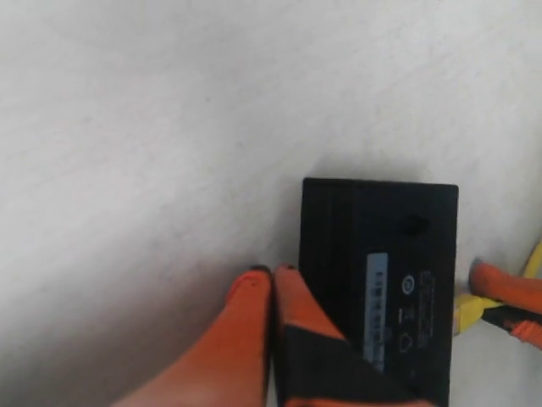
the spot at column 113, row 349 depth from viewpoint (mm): 104
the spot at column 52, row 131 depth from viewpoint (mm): 95
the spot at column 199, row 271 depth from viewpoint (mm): 117
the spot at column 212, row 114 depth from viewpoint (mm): 118
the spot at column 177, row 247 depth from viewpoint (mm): 113
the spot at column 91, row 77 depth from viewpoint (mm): 99
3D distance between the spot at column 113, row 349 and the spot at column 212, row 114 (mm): 66
